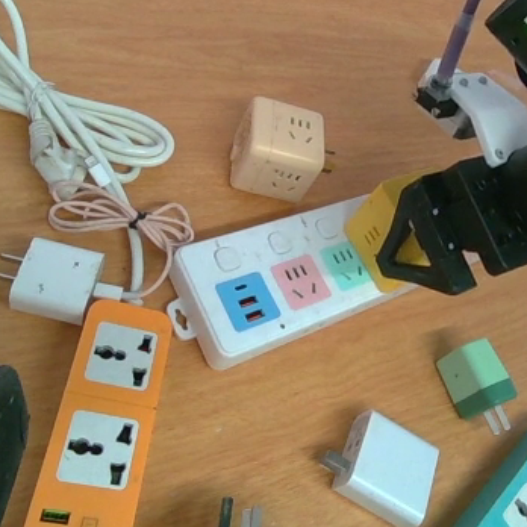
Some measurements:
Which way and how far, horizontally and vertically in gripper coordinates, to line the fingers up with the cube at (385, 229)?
right 5.5 cm and down 12.7 cm
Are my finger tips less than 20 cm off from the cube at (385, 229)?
no
